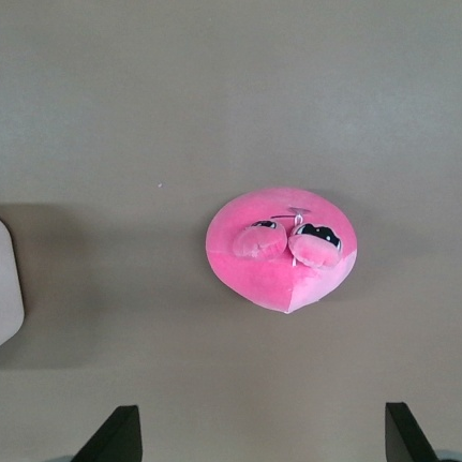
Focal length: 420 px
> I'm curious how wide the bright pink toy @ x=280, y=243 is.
0.167 m.
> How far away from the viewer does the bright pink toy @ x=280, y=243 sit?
0.408 m.
